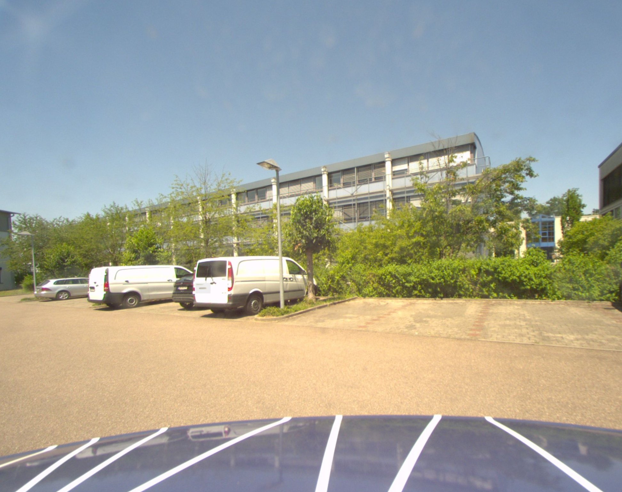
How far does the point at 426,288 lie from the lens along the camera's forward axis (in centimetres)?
1041

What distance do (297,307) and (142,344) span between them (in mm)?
4504

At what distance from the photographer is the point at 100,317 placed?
12.0m

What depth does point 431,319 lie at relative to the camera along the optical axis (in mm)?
7547

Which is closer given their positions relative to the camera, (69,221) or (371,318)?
(371,318)

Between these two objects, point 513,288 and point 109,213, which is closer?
point 513,288

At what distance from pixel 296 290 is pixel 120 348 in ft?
18.6

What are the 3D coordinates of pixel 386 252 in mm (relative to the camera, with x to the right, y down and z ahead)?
(3344, 287, 12411)

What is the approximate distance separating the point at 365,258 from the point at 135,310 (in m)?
10.7

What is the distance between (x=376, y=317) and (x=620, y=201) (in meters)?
25.3

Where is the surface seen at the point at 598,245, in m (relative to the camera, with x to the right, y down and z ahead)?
(13.96, -0.05, 12.78)

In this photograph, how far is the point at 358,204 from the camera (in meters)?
25.0

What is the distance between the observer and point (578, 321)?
6243 mm

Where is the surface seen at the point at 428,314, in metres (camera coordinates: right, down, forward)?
(3.61, 2.06, 8.37)

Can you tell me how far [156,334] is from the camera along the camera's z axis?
8.10m

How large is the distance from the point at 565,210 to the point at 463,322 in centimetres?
3293

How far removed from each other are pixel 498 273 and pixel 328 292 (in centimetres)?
691

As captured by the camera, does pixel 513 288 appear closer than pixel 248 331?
No

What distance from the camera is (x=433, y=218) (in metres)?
10.8

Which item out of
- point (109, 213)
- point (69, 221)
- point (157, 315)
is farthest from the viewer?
point (109, 213)

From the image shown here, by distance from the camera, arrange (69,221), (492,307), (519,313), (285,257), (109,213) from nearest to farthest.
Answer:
(519,313) → (492,307) → (285,257) → (69,221) → (109,213)

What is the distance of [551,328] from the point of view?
19.0 ft

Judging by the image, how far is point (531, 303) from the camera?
8.57 meters
